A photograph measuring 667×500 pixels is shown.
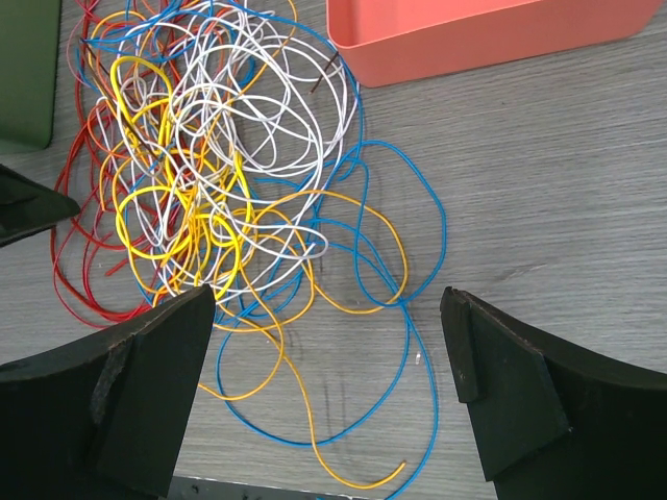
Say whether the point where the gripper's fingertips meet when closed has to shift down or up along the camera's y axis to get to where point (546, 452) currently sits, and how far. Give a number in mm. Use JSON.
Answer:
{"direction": "down", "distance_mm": 22}

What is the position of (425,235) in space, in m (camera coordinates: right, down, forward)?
(0.060, -0.009, 0.273)

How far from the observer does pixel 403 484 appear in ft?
0.872

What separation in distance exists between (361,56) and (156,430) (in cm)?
22.1

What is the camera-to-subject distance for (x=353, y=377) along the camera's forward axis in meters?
0.283

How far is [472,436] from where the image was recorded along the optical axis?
25.7cm

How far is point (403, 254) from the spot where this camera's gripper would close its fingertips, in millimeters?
133

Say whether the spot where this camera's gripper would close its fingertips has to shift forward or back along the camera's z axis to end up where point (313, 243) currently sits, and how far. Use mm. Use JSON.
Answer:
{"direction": "forward", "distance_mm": 141}

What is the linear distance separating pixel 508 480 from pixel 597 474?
3.6 cm

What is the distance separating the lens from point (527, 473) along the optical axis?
0.288ft

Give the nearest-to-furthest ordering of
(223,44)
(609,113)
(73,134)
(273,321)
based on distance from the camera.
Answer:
(609,113) → (273,321) → (223,44) → (73,134)

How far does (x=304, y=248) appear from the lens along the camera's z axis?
0.291 metres

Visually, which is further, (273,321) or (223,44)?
(223,44)

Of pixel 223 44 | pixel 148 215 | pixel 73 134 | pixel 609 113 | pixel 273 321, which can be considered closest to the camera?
pixel 609 113

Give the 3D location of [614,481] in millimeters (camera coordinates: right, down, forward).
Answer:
(45, 37, 65)

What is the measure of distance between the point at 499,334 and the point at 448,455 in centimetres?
19.5

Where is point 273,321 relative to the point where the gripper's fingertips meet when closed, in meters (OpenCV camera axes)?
(-0.043, 0.035, 0.153)

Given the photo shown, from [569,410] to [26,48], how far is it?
1.563 feet

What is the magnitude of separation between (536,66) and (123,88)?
0.324 meters

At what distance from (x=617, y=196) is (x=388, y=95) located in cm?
15.8

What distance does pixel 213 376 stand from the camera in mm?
318

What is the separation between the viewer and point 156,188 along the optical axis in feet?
1.019

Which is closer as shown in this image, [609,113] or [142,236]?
[609,113]

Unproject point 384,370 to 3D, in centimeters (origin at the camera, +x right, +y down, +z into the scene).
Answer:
(3.3, 8.2, 27.6)

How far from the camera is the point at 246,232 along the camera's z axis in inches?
11.25

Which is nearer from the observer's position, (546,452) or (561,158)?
(546,452)

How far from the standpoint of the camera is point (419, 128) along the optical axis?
0.278 meters
